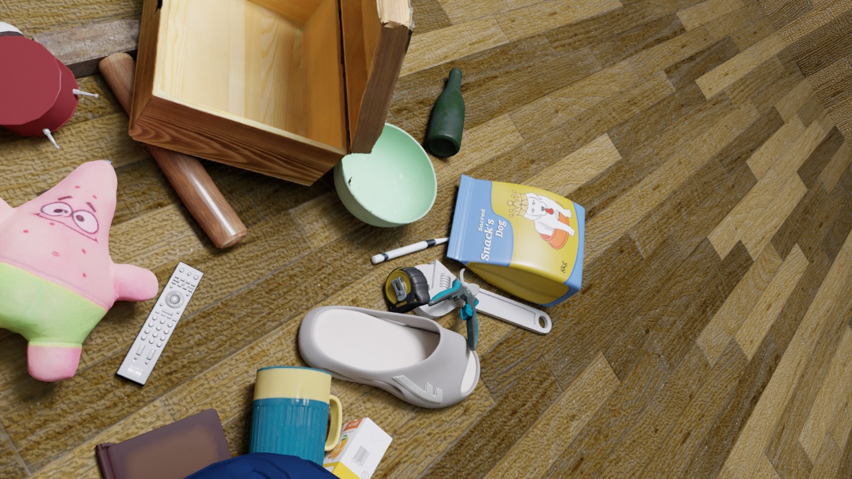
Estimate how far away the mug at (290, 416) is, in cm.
66.8
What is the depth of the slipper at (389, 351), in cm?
77.1
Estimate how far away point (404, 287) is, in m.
0.80
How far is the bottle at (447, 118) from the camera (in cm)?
99.7
